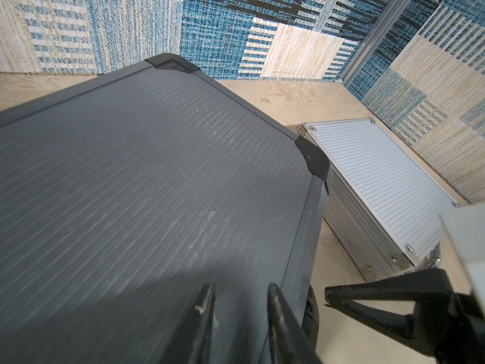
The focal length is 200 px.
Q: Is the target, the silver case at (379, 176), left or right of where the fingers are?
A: right
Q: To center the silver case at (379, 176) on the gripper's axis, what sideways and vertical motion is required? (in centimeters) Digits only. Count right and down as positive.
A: 18.6, 3.5
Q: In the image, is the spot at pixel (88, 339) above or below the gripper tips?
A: below
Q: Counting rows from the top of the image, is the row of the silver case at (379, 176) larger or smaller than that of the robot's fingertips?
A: smaller
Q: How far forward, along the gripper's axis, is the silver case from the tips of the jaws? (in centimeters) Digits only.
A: 18.3
